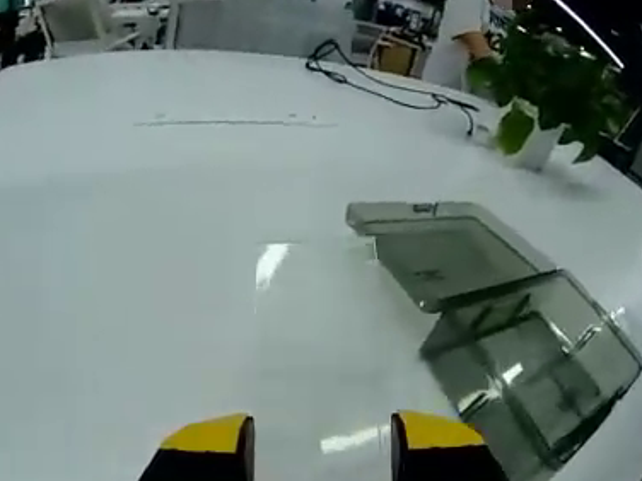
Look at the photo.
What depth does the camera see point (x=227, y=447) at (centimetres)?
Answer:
9.1 centimetres.
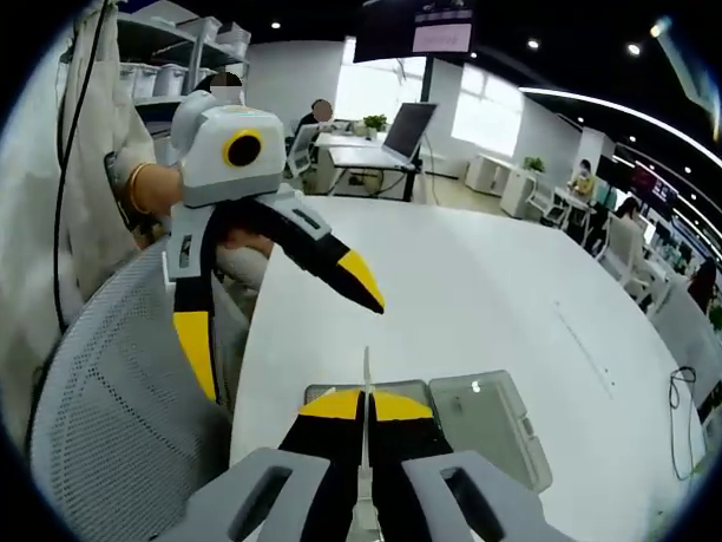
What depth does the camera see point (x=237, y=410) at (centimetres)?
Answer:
21.0 centimetres.
